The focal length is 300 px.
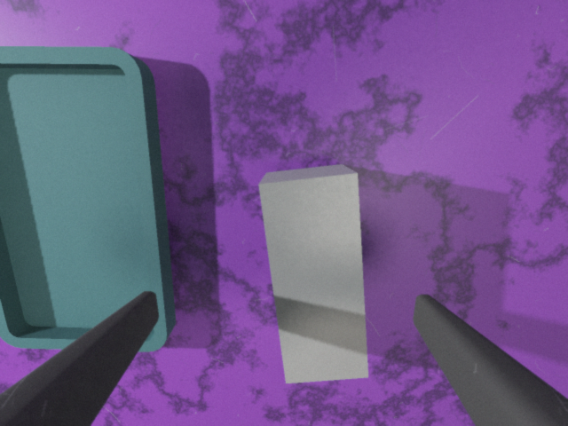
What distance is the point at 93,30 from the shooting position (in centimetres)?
14.6

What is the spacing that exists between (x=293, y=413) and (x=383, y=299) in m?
0.102

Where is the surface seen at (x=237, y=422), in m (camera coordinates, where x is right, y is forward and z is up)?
(-0.032, 0.205, -0.144)

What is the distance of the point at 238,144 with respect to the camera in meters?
0.158

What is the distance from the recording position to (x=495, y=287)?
0.175 meters

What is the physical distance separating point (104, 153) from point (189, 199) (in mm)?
49

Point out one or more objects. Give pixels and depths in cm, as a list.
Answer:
- tray (79, 194): 16.4 cm
- block (317, 272): 13.2 cm

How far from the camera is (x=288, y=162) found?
159mm

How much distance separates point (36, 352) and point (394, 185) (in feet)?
0.813

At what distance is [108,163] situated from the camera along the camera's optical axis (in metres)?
0.159

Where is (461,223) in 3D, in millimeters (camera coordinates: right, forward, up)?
(98, 165, -6)

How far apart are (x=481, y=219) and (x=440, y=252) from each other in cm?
2.8

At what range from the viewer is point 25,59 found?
0.137m

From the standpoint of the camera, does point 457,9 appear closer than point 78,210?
Yes

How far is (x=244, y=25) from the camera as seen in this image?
14.3 cm

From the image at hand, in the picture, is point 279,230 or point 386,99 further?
point 386,99

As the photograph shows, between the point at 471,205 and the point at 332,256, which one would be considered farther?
the point at 471,205

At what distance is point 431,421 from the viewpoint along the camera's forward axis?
20.0cm
